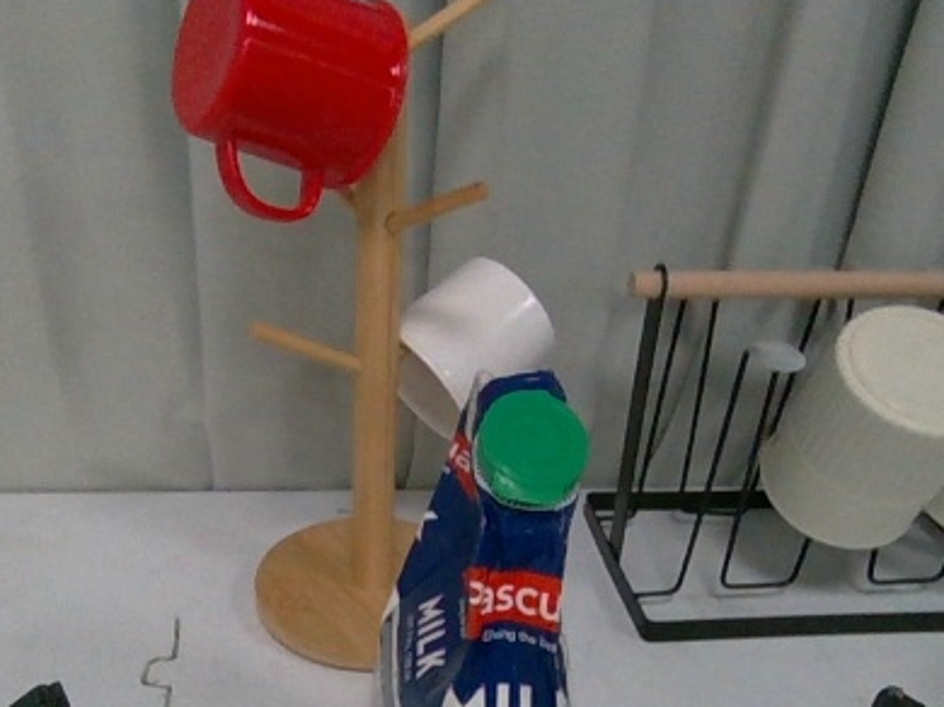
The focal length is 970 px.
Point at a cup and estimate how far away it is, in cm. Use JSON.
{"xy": [291, 66], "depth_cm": 34.7}
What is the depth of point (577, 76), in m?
0.466
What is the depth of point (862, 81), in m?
0.496
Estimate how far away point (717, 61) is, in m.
0.484
